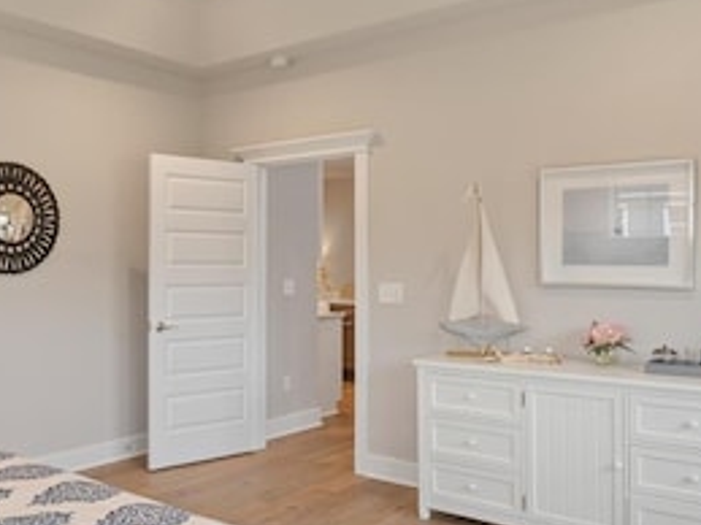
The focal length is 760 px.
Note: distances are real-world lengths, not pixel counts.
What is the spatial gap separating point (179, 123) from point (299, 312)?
1790 millimetres

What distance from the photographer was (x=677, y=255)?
380cm

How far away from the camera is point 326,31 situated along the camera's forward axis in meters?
4.58

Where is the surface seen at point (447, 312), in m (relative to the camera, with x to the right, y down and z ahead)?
(0.54, 0.30, 4.48)

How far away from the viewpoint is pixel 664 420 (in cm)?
338

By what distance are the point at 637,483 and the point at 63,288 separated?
3.34 m

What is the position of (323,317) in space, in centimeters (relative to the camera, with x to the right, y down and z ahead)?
(-27, 51, 686)

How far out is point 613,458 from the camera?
350cm

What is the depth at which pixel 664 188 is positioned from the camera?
3.84 m

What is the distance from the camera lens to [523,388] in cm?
373

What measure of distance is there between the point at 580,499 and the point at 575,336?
34.1 inches

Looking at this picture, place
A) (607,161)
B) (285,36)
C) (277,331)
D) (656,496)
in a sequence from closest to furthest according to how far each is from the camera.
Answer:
(656,496), (607,161), (285,36), (277,331)

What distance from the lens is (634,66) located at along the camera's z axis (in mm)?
3955

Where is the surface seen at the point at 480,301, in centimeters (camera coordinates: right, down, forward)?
(67, 22, 419)

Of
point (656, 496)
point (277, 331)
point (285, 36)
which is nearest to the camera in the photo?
point (656, 496)

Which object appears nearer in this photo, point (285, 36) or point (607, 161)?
point (607, 161)

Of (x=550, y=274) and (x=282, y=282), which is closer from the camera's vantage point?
(x=550, y=274)

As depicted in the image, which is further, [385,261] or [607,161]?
[385,261]

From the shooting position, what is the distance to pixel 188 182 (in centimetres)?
490

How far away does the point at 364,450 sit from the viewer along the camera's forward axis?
481 centimetres

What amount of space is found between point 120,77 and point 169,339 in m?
1.77

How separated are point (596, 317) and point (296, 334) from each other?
106 inches

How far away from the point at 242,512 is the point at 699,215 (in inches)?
106
